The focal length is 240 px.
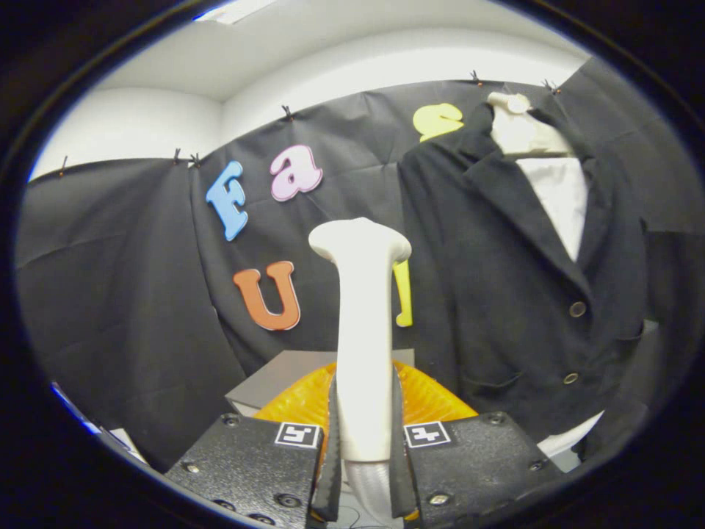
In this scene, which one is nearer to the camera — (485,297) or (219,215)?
(485,297)

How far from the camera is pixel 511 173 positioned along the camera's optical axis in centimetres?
21.9

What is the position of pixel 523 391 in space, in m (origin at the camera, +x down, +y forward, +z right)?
(0.198, 0.208, 0.229)

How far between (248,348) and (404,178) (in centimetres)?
99.9

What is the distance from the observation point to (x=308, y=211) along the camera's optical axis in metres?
0.79

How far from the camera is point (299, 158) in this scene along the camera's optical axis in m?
0.76

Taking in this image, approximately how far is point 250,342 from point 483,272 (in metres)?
0.96

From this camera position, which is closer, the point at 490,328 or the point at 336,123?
the point at 490,328

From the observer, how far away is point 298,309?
0.85 meters

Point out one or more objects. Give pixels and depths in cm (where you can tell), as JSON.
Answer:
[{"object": "garment steamer", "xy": [363, 323]}, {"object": "white mannequin torso", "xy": [555, 190], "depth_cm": 20.7}, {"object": "grey box", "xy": [273, 378], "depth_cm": 54.0}, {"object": "black jacket", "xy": [515, 294], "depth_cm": 22.6}]

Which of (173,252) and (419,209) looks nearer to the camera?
(419,209)

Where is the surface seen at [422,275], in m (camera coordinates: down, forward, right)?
(0.015, 0.284, 0.086)

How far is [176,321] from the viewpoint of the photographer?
0.73m

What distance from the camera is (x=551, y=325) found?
0.675ft

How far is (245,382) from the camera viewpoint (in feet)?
1.72

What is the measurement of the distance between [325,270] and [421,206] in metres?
0.56

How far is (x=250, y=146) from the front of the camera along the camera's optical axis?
82.2 centimetres

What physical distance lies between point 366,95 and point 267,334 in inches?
45.88
